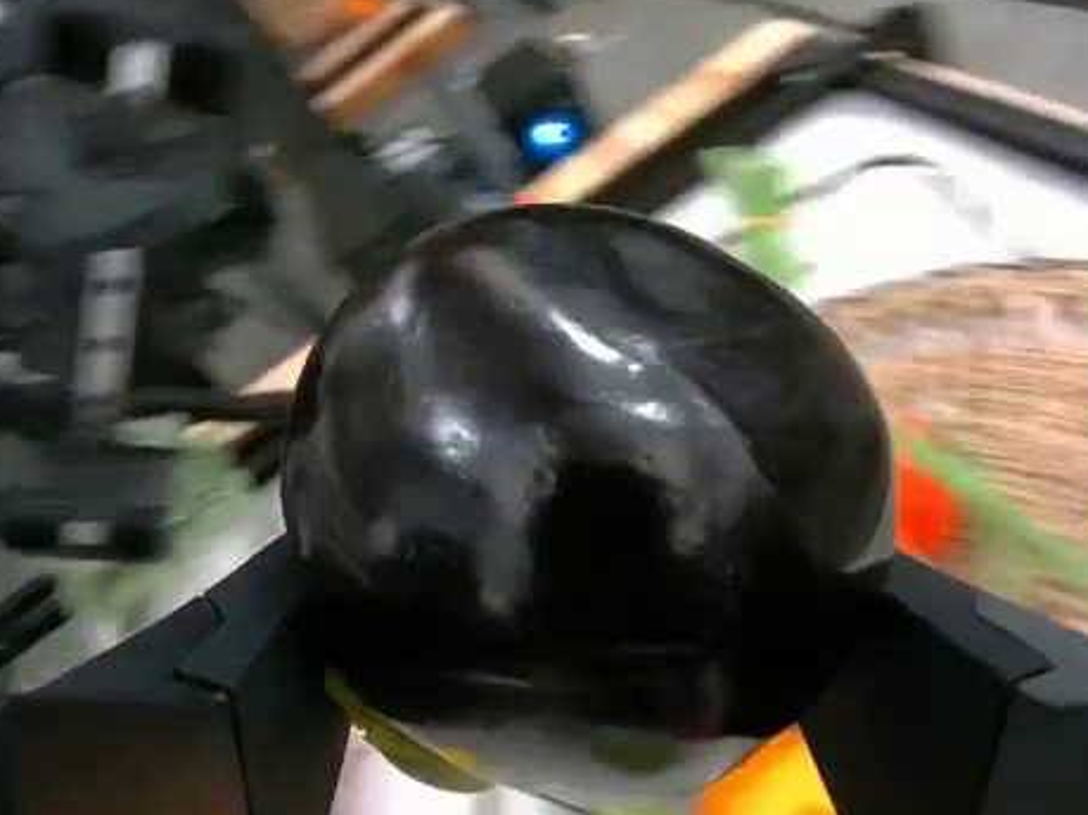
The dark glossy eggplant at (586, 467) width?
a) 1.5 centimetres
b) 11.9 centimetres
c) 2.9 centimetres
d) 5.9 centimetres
d
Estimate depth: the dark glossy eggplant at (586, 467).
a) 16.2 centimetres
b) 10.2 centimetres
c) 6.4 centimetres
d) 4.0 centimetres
c
